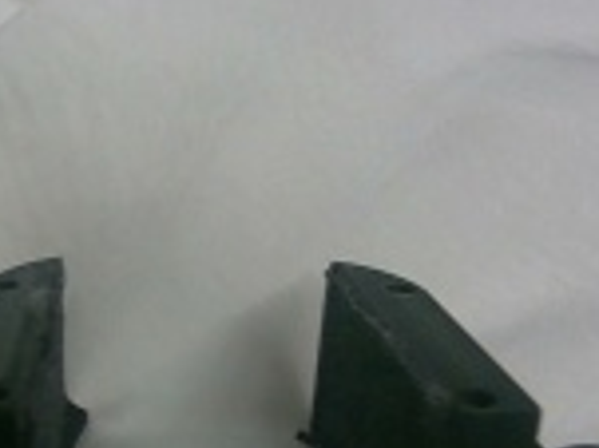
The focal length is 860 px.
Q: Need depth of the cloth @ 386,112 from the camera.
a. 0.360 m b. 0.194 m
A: b.
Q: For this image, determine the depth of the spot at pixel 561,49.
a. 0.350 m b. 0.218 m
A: b.
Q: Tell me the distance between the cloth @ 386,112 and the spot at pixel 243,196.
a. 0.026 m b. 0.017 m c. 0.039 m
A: c.
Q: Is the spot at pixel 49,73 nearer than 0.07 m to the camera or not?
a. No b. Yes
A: a.
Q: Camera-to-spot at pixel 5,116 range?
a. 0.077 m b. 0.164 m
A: b.
